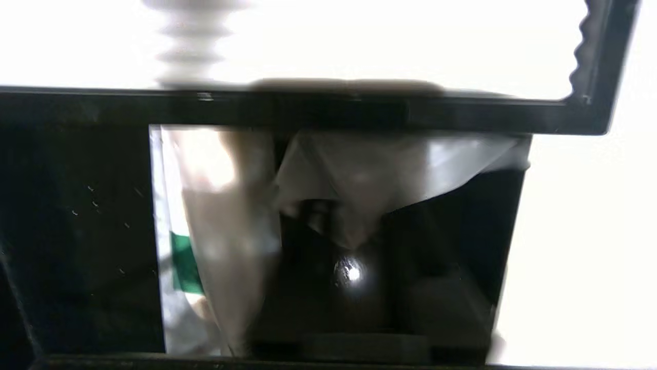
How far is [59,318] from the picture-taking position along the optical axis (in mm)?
147

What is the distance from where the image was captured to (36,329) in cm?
14.8

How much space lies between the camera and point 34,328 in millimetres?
147

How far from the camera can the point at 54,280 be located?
0.141 meters

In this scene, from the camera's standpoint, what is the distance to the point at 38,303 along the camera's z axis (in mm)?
144

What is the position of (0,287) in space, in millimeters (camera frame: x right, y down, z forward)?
(-137, 42, 137)

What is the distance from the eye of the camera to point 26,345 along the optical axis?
0.146 m

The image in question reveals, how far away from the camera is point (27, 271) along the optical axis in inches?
5.48

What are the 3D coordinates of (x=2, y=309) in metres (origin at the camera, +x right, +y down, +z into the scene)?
(-0.137, 0.051, 0.138)

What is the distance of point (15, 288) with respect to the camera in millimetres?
141

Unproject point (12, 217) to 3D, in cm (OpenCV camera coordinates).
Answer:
(-12.6, 1.2, 13.2)

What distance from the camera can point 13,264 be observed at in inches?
5.43
